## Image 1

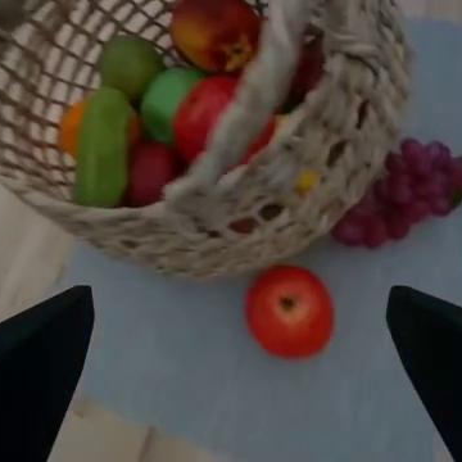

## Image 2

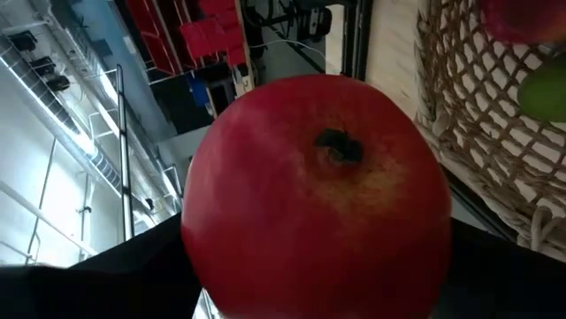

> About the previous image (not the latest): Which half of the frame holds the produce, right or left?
left
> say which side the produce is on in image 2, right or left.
right
